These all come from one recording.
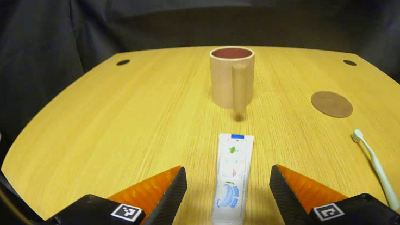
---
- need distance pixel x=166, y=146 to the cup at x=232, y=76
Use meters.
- 0.149 m
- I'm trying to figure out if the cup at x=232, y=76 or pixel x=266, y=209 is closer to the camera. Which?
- pixel x=266, y=209
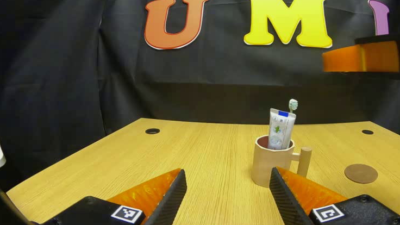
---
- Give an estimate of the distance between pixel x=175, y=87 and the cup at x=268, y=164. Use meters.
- 0.475 m
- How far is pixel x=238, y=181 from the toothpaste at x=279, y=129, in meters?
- 0.138 m
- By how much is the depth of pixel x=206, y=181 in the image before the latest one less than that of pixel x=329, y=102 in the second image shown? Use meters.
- 0.321 m
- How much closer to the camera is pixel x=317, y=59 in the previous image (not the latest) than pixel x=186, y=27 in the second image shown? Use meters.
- 0.161 m
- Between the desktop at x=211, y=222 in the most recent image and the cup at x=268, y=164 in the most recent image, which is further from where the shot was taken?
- the cup
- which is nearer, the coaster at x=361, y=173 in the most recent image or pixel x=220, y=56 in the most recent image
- the coaster at x=361, y=173 in the most recent image
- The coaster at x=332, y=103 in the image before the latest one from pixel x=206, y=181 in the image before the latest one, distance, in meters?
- 0.267 m
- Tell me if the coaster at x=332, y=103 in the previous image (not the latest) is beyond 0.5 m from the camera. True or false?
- false
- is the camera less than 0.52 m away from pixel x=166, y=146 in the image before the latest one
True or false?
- true
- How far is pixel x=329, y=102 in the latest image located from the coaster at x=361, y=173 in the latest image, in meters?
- 0.375 m
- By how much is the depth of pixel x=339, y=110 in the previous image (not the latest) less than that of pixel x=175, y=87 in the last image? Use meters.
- 0.399 m
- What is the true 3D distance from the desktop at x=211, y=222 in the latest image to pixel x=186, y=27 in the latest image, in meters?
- 0.657 m
